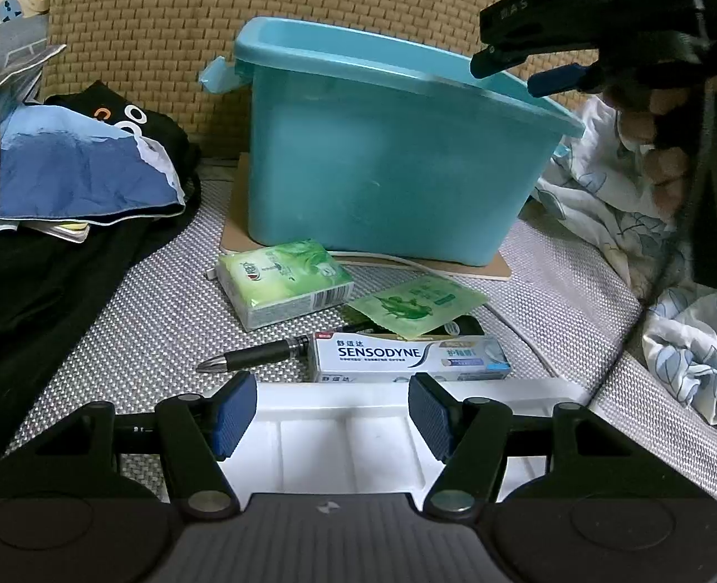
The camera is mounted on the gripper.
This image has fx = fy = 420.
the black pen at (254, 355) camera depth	0.22 m
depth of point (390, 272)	0.32 m
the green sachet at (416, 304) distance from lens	0.28 m
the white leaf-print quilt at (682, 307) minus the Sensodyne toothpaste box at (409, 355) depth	0.09 m
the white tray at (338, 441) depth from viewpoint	0.19 m
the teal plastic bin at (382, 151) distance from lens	0.26 m
